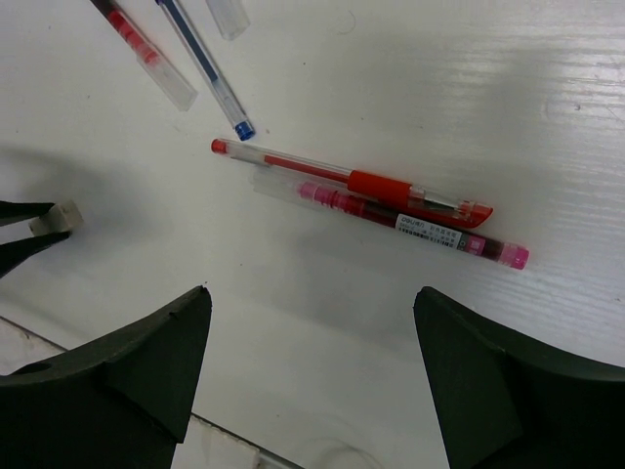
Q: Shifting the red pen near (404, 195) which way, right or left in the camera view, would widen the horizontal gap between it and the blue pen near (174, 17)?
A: right
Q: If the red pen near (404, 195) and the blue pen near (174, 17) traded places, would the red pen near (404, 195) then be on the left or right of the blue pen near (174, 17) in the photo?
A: left
